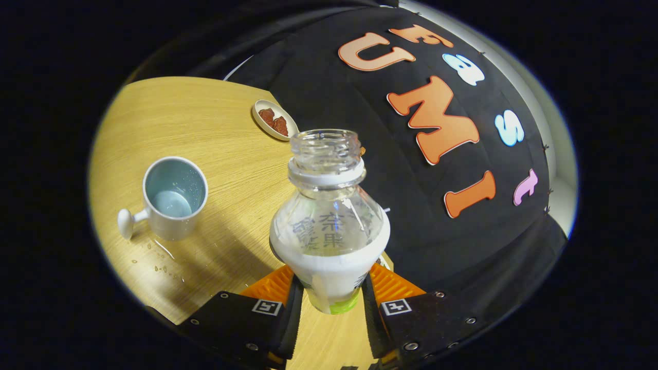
less depth (pixel (395, 205) vs the small white dish near (275, 119)): the small white dish near (275, 119)
pixel (298, 292) camera range: 94 mm
farther from viewpoint pixel (418, 227) vs pixel (290, 296): pixel (418, 227)
estimated depth of pixel (383, 71): 472 mm
pixel (369, 115) distance from viewpoint: 556 mm
